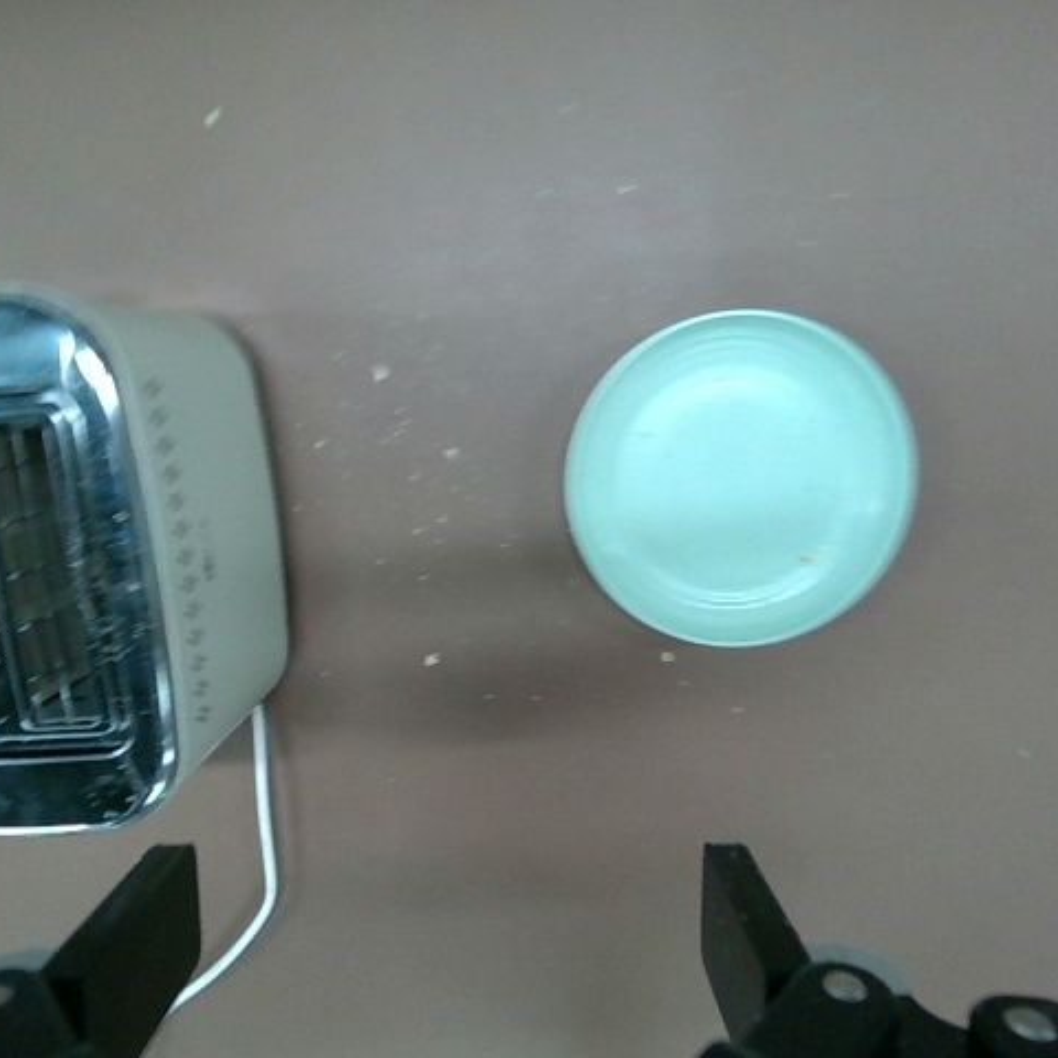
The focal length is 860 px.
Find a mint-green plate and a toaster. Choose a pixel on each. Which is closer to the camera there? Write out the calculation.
Mint-green plate: at (743, 468), depth ≈ 51.6 cm
Toaster: at (95, 430), depth ≈ 35.9 cm
Comparison: 35.9 < 51.6
Closer to the camera: toaster
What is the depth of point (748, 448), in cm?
51.4
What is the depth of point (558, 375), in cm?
51.9
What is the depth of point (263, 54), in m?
0.49
